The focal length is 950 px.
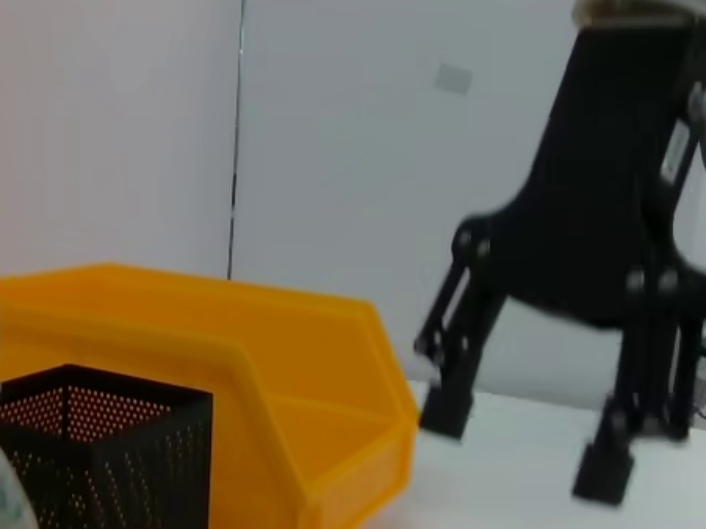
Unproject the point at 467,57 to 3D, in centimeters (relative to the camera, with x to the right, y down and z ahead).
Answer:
(9.4, -17.1, 80.2)

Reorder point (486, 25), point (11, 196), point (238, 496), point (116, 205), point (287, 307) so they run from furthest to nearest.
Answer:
point (486, 25) > point (116, 205) > point (11, 196) > point (287, 307) > point (238, 496)

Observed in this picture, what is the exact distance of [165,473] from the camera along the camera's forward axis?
326 mm

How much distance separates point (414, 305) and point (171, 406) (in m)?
0.496

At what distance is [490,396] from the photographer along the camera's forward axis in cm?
79.8

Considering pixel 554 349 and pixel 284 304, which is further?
pixel 554 349

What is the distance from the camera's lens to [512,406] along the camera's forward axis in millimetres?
776

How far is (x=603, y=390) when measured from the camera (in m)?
0.800

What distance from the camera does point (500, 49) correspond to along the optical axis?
794mm

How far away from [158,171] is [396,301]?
0.237 meters

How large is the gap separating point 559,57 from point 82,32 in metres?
0.372

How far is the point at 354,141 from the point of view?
839 mm

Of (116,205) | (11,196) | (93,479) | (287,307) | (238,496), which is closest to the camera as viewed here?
(93,479)

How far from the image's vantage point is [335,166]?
84.7 centimetres

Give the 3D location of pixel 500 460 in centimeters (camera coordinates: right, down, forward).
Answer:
(9.8, 13.1, 63.7)

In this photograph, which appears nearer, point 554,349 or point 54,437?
point 54,437

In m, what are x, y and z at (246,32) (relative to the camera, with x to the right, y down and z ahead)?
(-0.095, -0.208, 0.858)

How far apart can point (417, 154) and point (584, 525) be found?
37.9 centimetres

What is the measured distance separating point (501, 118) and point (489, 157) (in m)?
0.033

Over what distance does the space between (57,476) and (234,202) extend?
23.58 inches

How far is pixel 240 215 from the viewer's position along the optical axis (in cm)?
88.0

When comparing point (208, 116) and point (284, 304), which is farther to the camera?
point (208, 116)

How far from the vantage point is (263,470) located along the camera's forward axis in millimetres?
393
